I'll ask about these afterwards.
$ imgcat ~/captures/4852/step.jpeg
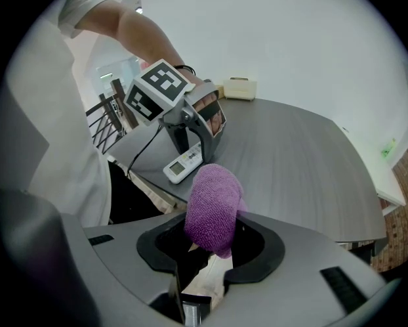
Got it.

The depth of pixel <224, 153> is 25.7 centimeters.
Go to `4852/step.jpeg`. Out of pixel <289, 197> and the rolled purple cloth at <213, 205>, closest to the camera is the rolled purple cloth at <213, 205>.
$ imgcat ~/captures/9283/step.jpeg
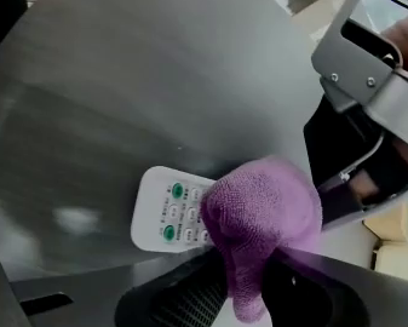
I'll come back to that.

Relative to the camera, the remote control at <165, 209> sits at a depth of 12.8 centimeters.
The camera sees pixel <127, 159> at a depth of 12.5 centimeters.
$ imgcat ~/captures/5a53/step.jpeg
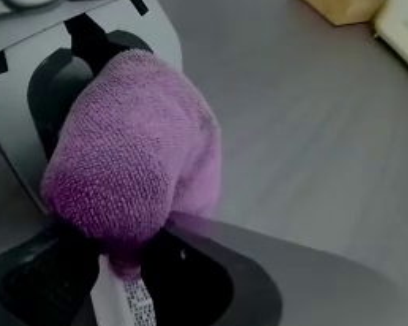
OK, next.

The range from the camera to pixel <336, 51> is 34.3 centimeters.
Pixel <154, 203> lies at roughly 6.6 centimeters from the camera.
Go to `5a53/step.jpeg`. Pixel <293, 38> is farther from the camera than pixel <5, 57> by 23.9 centimeters.
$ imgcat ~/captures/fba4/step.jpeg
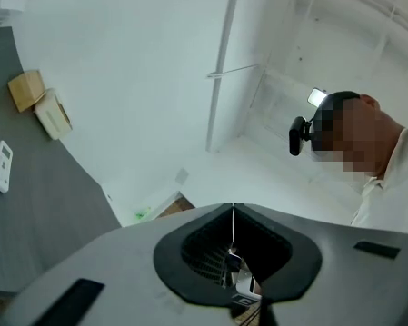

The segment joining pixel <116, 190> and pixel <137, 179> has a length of 23.6 centimeters.
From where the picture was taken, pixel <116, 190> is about 125.3 centimeters away.
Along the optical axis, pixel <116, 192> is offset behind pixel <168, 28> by 66.6 centimeters.
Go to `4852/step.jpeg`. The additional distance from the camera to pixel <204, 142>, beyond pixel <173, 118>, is 4.7 centimeters.
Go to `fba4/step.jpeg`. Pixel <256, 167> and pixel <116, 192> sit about 200.1 centimeters from each other.
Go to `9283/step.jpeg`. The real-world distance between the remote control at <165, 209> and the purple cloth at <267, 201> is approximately 7.4 centimeters.
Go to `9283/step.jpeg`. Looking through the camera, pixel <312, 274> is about 5.9 centimeters away.
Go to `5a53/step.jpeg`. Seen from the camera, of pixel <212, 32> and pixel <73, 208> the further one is pixel <212, 32>.
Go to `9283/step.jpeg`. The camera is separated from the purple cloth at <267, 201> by 8.6 centimeters.
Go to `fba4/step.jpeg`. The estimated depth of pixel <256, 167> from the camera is 225.2 centimeters.
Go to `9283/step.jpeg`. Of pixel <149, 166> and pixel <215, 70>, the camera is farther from pixel <215, 70>.
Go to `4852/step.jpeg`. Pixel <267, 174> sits 19.7 centimeters from the camera.
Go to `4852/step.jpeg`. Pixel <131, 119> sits 173.4 centimeters from the camera.
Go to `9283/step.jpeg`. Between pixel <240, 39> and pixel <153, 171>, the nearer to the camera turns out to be pixel <153, 171>.
